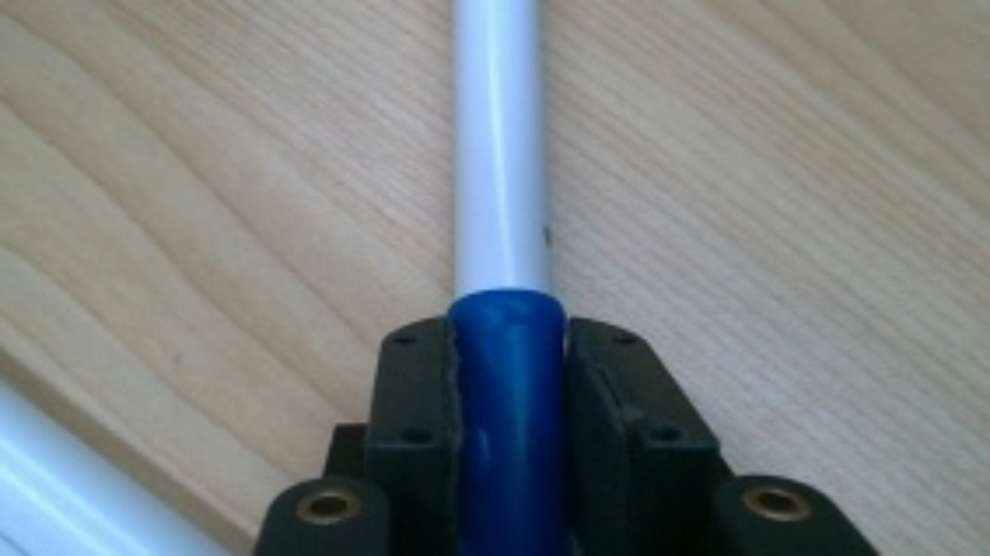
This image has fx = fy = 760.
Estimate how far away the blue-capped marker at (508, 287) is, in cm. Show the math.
True span ≈ 1.1 cm
Endpoints: (455, 289), (546, 286)
Apparent span = √((546 - 455)² + (289 - 286)²) = 91 px
Distance = focal length · true span / apparent span = 760 · 1.1 / 91 = 9.2 cm
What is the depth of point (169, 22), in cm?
13.8
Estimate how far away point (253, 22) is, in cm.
13.8
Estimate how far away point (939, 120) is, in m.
0.13
